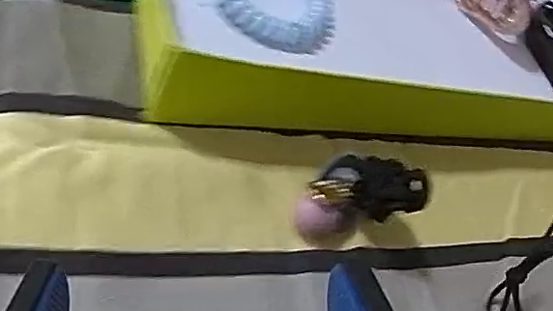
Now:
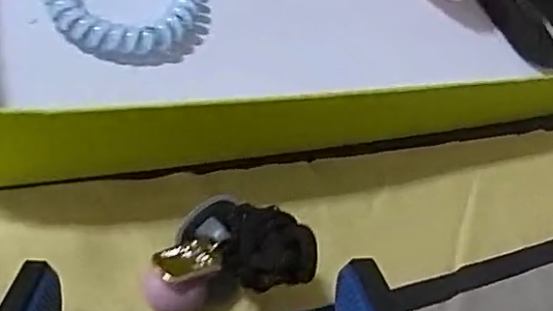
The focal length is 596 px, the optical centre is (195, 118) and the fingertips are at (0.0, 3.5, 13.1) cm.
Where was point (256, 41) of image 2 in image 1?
[369, 48]
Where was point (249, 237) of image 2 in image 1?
[377, 178]
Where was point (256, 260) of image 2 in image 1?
[385, 192]
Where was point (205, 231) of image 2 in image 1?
[339, 175]
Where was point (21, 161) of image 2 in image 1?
[208, 105]
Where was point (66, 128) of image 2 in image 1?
[258, 80]
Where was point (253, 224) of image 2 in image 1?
[380, 170]
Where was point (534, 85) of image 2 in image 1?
out of view
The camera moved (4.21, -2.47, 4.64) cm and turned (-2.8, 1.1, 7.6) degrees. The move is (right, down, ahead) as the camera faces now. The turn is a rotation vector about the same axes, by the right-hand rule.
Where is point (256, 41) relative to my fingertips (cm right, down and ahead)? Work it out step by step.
Same point in image 1: (369, 48)
Lens distortion: too large to triangulate
Depth ≈ 19.6 cm
Right of the camera = (x - centre x) · depth / focal length = (256 - 195) · 19.6 / 596 = 2.0 cm
Down from the camera = (y - centre y) · depth / focal length = (41 - 118) · 19.6 / 596 = -2.5 cm
From the fingertips = (right, down, depth) - fingertips = (2.0, -2.5, 19.6) - (0.0, 3.5, 13.1) = (2.0, -6.0, 6.5) cm
Is that point where the fingertips would close? no
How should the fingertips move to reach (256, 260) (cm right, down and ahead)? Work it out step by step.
Same point in image 1: (385, 192)
Lens distortion: small
Corrected for the turn = (385, 192) rotated by (2.8, -1.1, -7.6) degrees = (378, 138)
Parallax in x = 378 - 256 = 122 px
Pixels from centre = 378 - 195 = 183 px
Depth = (focal length · move right - pixels from centre · move ahead) / parallax = (596 · 4.21 - 183 · 4.64) / 122 = (2509.16 - 849.12) / 122 = 1660.04 / 122 = 13.6 cm
Right of the camera = (x - centre x) · depth / focal length = (256 - 195) · 13.6 / 596 = 1.4 cm
Down from the camera = (y - centre y) · depth / focal length = (260 - 118) · 13.6 / 596 = 3.2 cm
From the fingertips = (right, down, depth) - fingertips = (1.4, 3.2, 13.6) - (0.0, 3.5, 13.1) = (1.4, -0.3, 0.5) cm
Is that point where the fingertips would close? maybe
